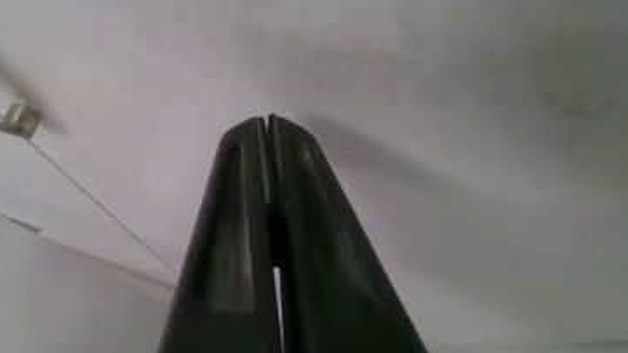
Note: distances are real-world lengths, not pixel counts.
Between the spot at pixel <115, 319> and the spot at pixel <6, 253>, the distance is 23 cm.
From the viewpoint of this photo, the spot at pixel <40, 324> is 87 cm away.
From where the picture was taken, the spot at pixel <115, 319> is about 88 cm away.
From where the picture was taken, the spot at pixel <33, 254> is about 90 cm away.
